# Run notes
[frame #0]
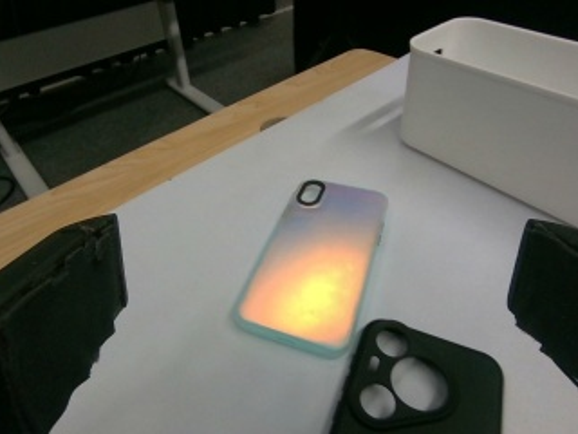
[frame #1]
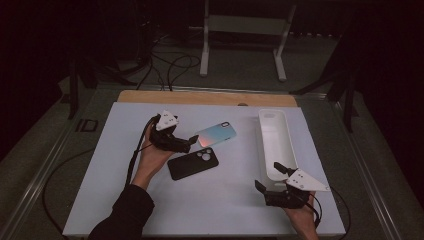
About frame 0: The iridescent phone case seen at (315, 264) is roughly 7.2cm across.
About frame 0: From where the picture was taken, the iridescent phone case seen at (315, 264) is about 26.9cm away.
